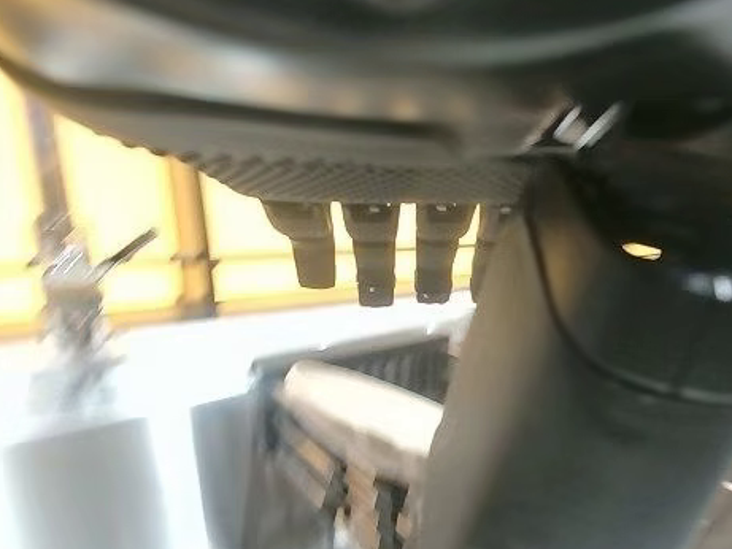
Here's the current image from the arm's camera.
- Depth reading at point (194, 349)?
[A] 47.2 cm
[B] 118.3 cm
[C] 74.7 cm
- A
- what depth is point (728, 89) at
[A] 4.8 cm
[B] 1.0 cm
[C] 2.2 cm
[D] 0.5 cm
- A
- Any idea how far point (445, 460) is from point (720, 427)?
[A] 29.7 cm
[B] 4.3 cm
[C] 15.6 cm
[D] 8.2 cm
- B
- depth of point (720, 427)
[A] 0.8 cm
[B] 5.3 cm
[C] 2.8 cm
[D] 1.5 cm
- B
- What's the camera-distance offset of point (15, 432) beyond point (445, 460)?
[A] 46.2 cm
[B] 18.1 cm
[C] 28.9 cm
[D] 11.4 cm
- C
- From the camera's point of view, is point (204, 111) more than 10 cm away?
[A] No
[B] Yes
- A
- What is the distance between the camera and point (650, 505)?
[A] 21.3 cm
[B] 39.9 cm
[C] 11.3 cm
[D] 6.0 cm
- D
